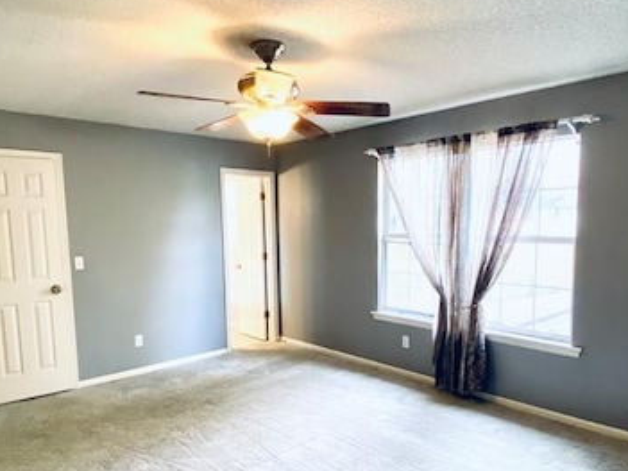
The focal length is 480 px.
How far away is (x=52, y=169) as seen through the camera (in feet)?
14.3

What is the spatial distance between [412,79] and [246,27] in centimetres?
135

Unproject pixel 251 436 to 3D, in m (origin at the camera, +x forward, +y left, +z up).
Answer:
(3.32, 0.44, -1.43)

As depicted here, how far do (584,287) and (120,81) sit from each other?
3.51 metres

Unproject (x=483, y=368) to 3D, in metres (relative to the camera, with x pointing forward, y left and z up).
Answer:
(3.82, -1.41, -1.10)

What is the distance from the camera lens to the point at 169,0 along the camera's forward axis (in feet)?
7.19

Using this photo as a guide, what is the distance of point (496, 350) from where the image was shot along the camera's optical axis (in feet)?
12.6

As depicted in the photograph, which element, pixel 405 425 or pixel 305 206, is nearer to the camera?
pixel 405 425

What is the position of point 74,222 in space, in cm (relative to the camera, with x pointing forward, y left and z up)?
(449, 216, 9)

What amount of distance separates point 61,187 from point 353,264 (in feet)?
9.31

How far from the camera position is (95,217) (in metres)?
4.61

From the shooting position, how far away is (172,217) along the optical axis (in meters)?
5.10

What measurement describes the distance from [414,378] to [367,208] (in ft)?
5.75

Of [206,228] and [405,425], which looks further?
[206,228]

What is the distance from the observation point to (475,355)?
385 centimetres

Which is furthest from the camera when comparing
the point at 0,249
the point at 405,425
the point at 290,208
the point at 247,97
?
the point at 290,208

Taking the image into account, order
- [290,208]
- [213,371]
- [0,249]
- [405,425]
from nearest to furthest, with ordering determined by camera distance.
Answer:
1. [405,425]
2. [0,249]
3. [213,371]
4. [290,208]

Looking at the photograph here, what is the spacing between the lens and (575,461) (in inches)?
111

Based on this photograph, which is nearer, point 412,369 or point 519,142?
point 519,142

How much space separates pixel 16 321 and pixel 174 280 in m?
1.45

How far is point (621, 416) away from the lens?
3137 millimetres

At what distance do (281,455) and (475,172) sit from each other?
104 inches

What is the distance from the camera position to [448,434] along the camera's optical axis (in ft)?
10.6
